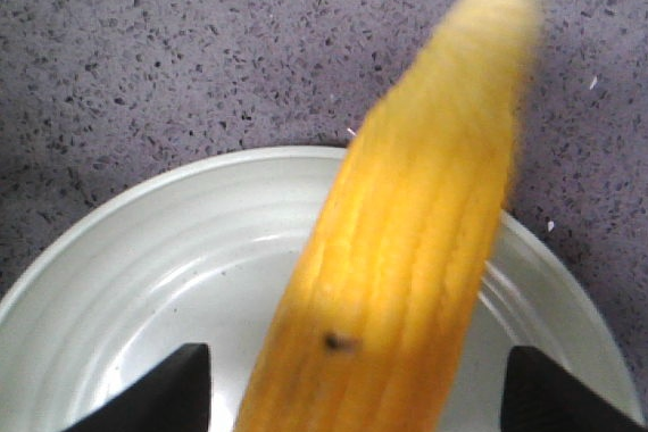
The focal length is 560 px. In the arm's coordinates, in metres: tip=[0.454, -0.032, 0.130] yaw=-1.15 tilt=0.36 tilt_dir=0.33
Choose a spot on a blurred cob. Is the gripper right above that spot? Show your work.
Blurred cob: pixel (397, 309)
Spot straight below the gripper: (360, 369)
Error right in the picture ≈ 0.009 m
Error up in the picture ≈ 0.015 m
Picture right, in the arm's axes = (cos(yaw), sin(yaw)) = (cos(-1.15), sin(-1.15)) = (0.408, -0.913)
Picture up, in the arm's axes = (-sin(yaw), cos(yaw)) = (0.913, 0.408)
Move = error right × picture right + error up × picture up = 0.009 × (0.408, -0.913) + 0.015 × (0.913, 0.408) = (0.017, -0.002) m
New position = tip + move = (0.454, -0.032) + (0.017, -0.002) = (0.471, -0.034) m
Length of the move = √(0.017² + (-0.002)²) = 0.017 m
Lined up (within 0.02 m)? 0.017 < 0.02, so yes
